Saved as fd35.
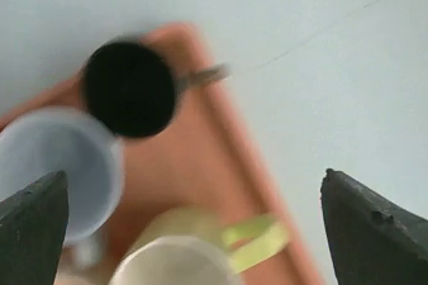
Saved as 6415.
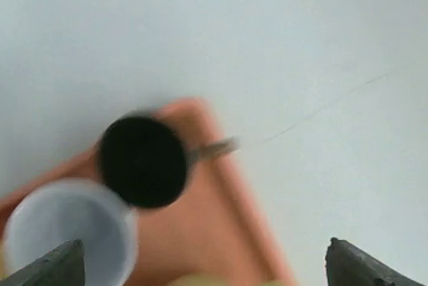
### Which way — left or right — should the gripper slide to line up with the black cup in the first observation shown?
left

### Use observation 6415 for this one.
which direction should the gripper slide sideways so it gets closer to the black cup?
left

